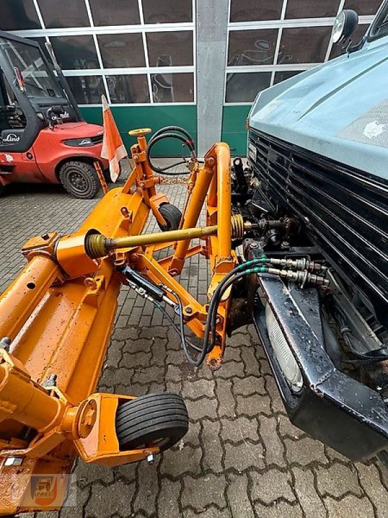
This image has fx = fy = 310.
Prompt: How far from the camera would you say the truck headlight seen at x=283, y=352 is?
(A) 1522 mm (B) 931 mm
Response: B

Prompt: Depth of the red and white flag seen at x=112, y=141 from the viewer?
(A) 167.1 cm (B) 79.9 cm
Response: A

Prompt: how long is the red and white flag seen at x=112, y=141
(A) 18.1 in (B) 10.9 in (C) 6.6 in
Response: A

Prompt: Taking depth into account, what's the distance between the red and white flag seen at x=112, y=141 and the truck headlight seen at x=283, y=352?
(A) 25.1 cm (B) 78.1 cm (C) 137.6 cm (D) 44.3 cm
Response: C

